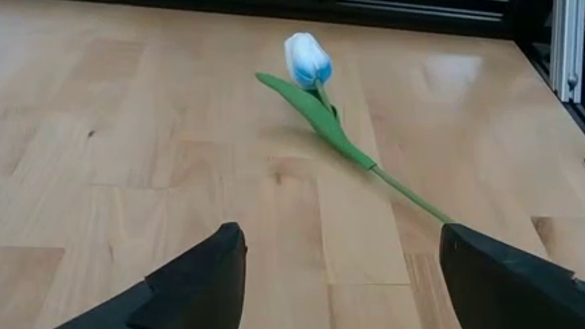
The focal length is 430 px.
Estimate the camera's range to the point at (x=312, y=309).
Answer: It's roughly 0.222 meters from the lens.
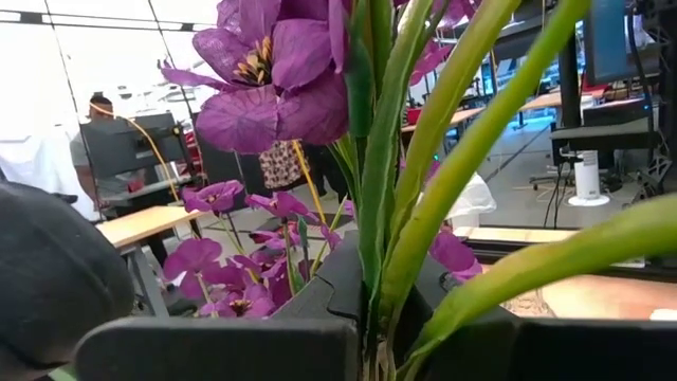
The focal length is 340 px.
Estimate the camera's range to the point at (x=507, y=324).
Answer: It's roughly 0.038 meters from the lens.
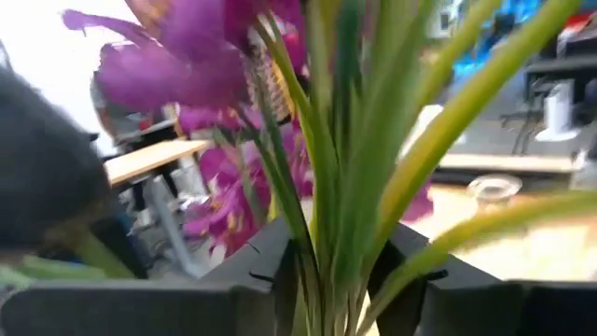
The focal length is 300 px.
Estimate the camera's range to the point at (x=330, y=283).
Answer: It's roughly 0.082 meters from the lens.
